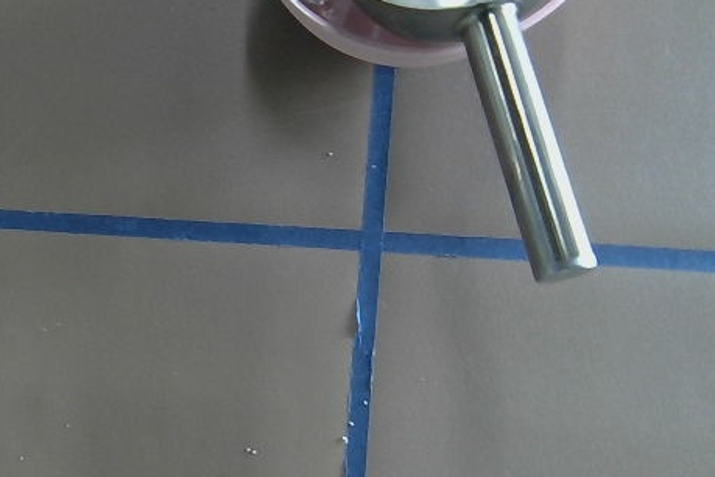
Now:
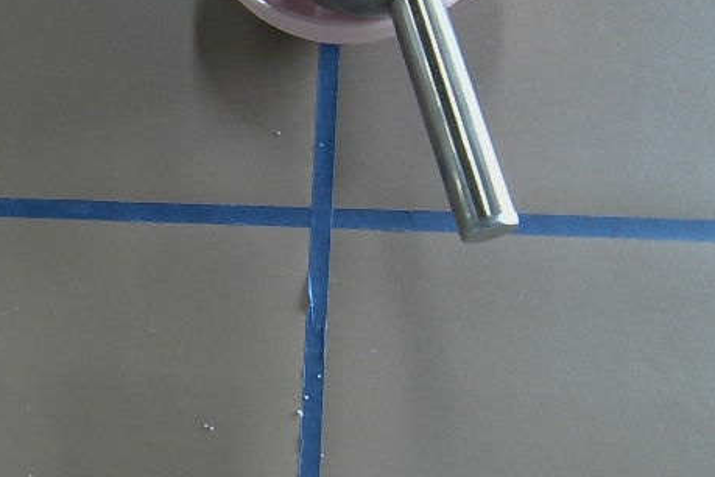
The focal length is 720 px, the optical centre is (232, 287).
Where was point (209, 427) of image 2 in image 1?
[252, 451]
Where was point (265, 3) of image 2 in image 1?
[323, 23]
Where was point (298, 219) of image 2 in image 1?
[348, 241]
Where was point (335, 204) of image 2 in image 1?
[386, 228]
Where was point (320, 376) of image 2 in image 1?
[366, 402]
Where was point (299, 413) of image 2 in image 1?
[344, 440]
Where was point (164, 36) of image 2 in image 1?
[215, 51]
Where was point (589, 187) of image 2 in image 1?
[648, 218]
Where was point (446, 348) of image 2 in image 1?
[496, 378]
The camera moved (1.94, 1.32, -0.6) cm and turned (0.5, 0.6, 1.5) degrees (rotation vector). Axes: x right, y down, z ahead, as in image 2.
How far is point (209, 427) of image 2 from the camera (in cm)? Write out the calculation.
Match in image 1: (252, 451)
Lens distortion: small
With the camera's turn undone = (252, 451) rotated by (-0.5, -0.6, -1.5) degrees = (249, 457)
Disparity in x = 249 - 209 = 40 px
Pixels from centre = 249 - 232 = 17 px
Depth = (focal length × move right - pixels from centre × move ahead) / disparity = (720 × 1.94 - 17 × (-0.6)) / 40 = (1396.8 - (-10.2)) / 40 = 1407 / 40 = 35.2 cm
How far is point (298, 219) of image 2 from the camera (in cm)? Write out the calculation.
Match in image 1: (348, 241)
Lens distortion: small
With the camera's turn undone = (348, 241) rotated by (-0.5, -0.6, -1.5) degrees = (339, 244)
Disparity in x = 339 - 298 = 41 px
Pixels from centre = 339 - 232 = 107 px
Depth = (focal length × move right - pixels from centre × move ahead) / disparity = (720 × 1.94 - 107 × (-0.6)) / 41 = (1396.8 - (-64.2)) / 41 = 1461 / 41 = 35.6 cm
